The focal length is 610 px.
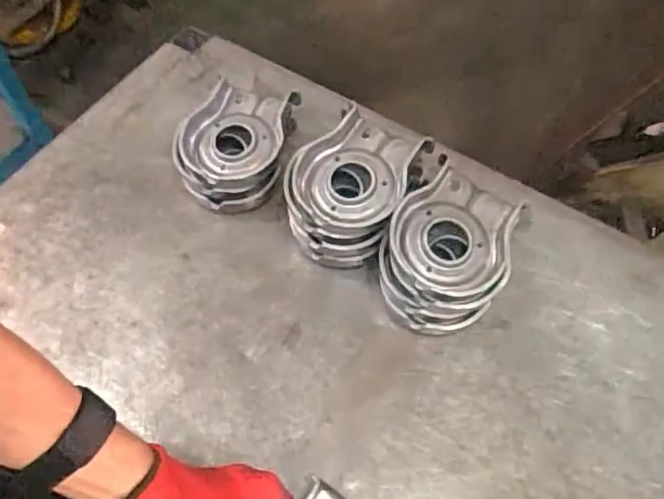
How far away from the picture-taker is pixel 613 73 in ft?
5.217

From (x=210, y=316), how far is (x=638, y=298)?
407 millimetres

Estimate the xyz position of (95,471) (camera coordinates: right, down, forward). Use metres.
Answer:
(-0.136, 0.127, 0.351)

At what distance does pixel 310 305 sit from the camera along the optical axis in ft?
1.902

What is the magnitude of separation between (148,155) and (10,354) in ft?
1.258

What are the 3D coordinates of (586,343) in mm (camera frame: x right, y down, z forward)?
(233, 86, 561)

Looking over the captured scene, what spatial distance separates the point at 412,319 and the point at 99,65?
1.826m

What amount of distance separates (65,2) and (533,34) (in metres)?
1.401

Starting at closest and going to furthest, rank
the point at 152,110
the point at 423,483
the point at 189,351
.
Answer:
the point at 423,483
the point at 189,351
the point at 152,110

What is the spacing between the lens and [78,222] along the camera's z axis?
62.9cm

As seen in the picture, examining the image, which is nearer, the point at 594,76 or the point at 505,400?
the point at 505,400

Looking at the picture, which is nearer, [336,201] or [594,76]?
[336,201]

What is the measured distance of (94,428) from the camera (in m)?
0.353

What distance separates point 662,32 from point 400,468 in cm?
145.4

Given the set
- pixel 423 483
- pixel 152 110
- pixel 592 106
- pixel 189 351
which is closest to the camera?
pixel 423 483

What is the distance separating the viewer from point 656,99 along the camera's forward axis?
148.5 cm

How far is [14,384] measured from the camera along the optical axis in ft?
1.078

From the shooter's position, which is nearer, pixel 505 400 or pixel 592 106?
pixel 505 400

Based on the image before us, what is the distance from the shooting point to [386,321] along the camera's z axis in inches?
22.42

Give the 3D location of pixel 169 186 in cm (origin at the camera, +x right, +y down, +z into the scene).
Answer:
(-17.5, -6.7, 65.6)

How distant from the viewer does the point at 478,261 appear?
0.541 meters

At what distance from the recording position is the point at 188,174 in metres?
0.610

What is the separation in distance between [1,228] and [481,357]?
49.2cm
